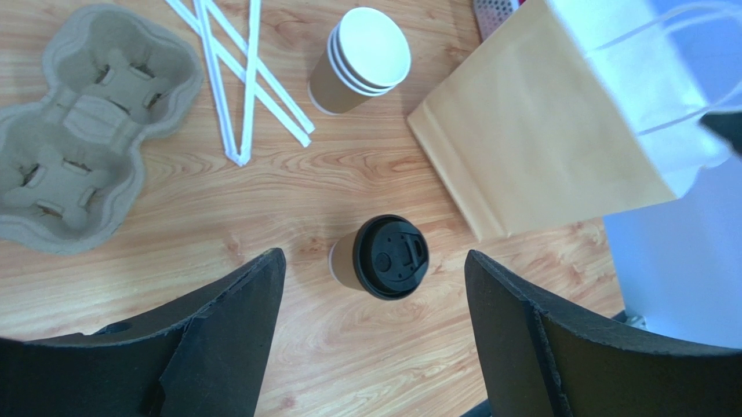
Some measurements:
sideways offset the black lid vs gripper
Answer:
Right 14 mm.
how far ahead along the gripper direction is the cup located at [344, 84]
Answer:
281 mm.
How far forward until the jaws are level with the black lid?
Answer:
136 mm.
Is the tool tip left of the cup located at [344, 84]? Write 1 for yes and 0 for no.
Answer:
0
